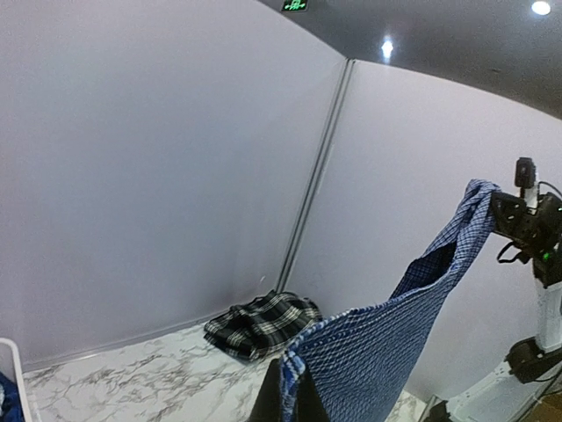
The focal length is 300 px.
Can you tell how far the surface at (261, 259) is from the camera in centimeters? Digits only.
103.8
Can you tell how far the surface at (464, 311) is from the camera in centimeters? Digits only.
73.5
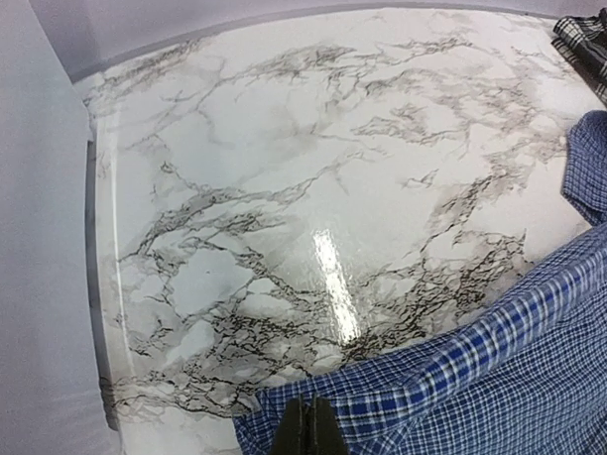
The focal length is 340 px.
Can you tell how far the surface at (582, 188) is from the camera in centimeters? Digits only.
24.0
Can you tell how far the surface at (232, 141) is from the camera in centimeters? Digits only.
25.1
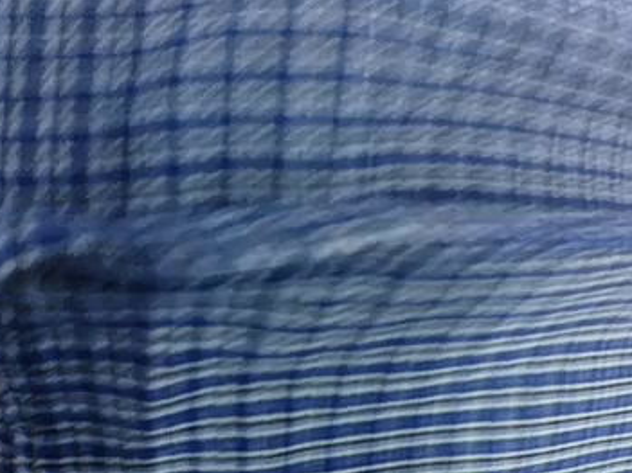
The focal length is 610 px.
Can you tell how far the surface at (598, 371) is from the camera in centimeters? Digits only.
13.3
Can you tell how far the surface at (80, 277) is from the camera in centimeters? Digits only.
10.2
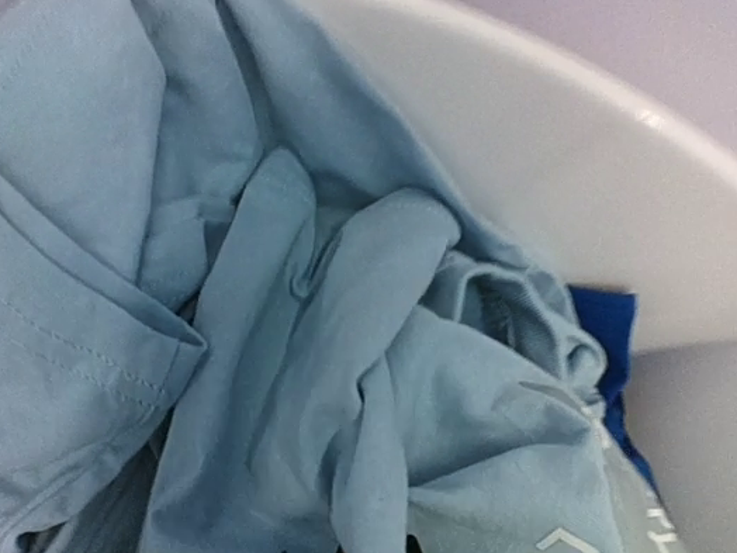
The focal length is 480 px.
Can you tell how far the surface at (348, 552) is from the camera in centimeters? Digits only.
7.7
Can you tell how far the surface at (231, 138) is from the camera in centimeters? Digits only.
14.9
